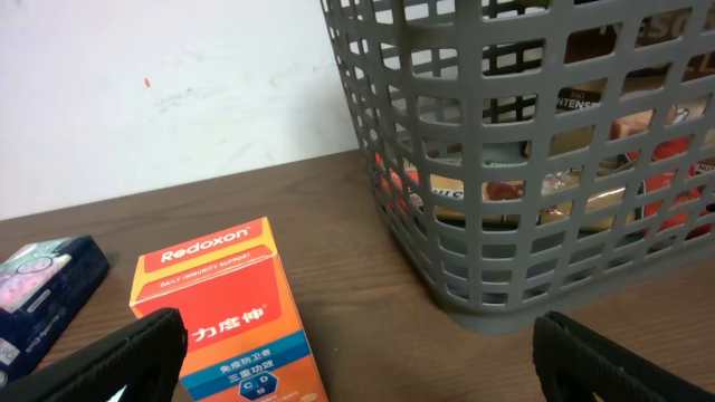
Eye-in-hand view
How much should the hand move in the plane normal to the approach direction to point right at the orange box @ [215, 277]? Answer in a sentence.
Go 0.067 meters to the left and 0.033 meters down.
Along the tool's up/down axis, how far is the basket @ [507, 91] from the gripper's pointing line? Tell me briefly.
0.046 meters up in the wrist view.
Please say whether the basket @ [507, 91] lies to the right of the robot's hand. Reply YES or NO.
YES
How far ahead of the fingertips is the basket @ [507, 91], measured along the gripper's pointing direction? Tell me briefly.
Roughly 0.091 meters ahead of the tips.
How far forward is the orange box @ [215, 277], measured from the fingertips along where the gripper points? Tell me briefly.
About 0.064 meters.
